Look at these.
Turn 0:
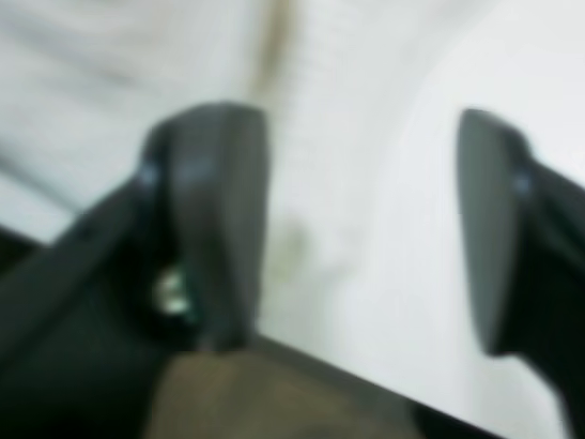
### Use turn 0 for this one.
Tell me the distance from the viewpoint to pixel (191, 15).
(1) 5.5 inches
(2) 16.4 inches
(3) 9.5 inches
1

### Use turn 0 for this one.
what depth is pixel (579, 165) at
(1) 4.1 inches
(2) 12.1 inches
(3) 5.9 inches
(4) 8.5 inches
3

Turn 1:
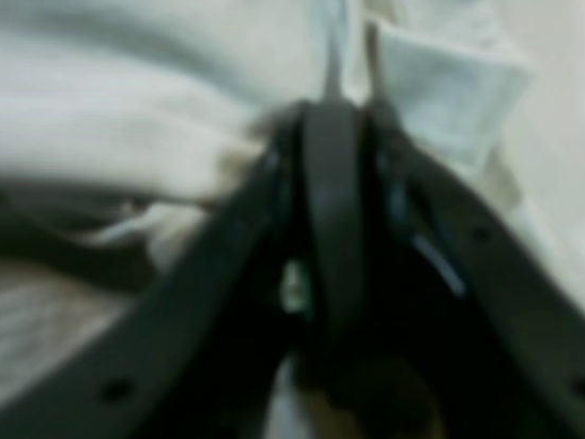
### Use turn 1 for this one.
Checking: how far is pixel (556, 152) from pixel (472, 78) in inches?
0.9 inches.

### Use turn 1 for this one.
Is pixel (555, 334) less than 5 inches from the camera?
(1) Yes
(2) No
1

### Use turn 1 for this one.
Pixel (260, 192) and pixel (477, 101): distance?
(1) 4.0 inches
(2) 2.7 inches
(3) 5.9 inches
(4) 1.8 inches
4

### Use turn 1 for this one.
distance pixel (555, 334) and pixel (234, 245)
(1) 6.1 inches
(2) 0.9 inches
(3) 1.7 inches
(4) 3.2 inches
3

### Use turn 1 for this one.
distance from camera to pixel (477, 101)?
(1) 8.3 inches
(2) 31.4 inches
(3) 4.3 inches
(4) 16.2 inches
3

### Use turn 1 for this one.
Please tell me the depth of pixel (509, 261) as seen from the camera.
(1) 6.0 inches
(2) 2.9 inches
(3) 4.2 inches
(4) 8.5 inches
2

